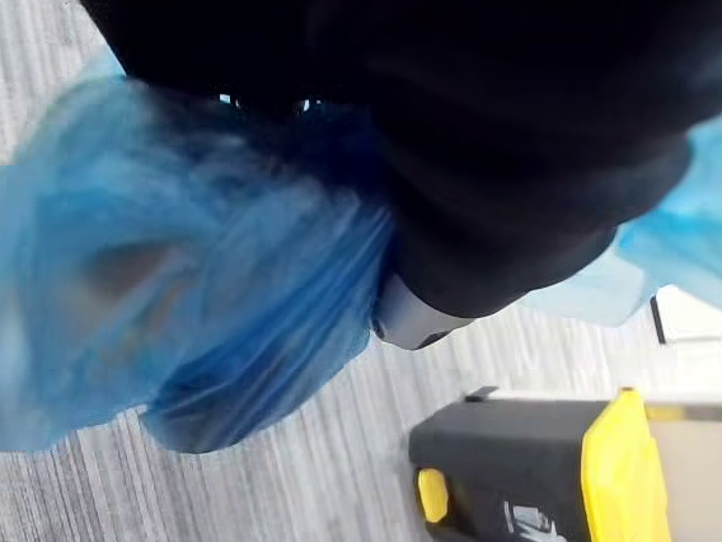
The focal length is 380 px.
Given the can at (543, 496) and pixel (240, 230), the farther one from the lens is the can at (543, 496).
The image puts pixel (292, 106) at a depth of 8.2 centimetres.
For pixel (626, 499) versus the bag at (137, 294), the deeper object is pixel (626, 499).
